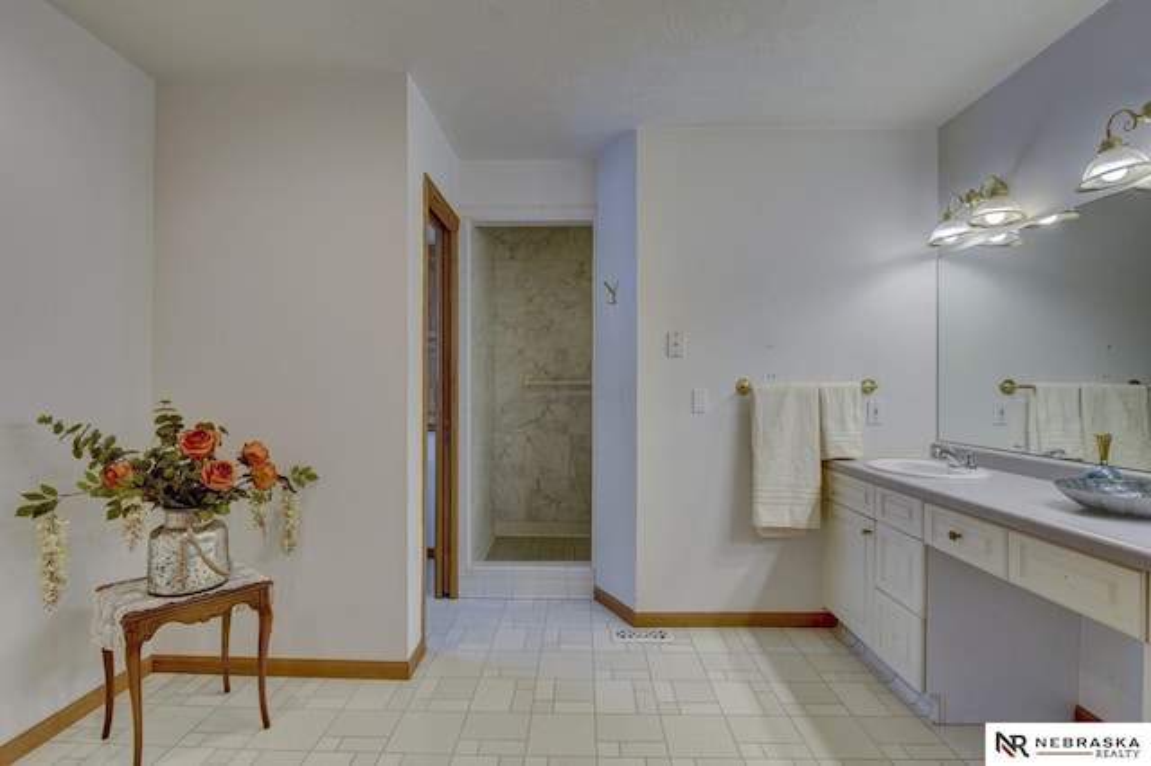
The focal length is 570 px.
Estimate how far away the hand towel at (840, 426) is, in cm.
266.0
